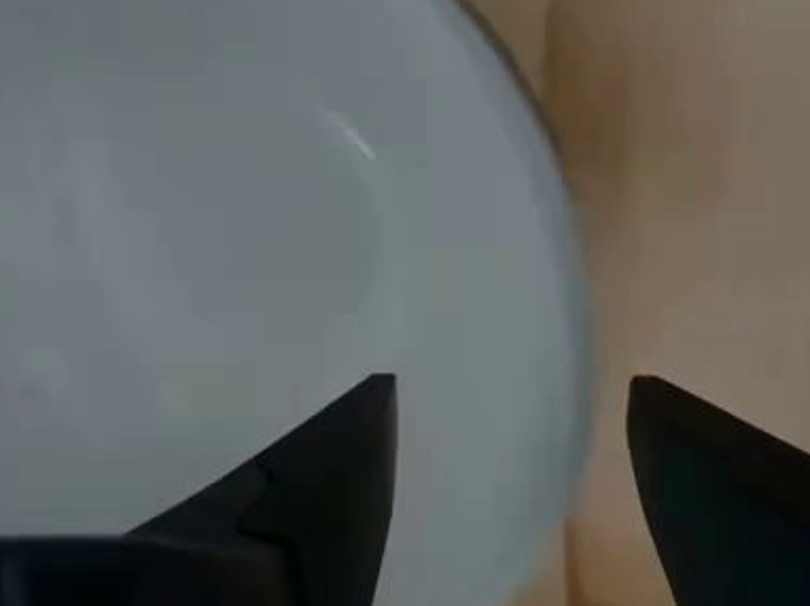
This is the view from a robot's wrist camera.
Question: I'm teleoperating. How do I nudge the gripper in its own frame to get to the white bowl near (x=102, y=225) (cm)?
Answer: left 12; up 1; forward 10

